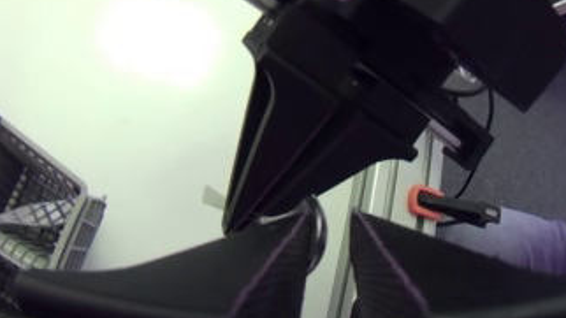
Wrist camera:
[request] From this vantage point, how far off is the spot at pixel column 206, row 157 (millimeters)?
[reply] 342
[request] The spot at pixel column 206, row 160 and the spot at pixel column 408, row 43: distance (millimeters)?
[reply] 247
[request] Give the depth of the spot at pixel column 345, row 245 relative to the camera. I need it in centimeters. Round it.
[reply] 36
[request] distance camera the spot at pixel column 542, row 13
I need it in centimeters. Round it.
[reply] 8
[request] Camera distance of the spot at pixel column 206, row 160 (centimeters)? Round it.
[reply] 34
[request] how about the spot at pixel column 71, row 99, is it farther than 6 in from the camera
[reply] Yes
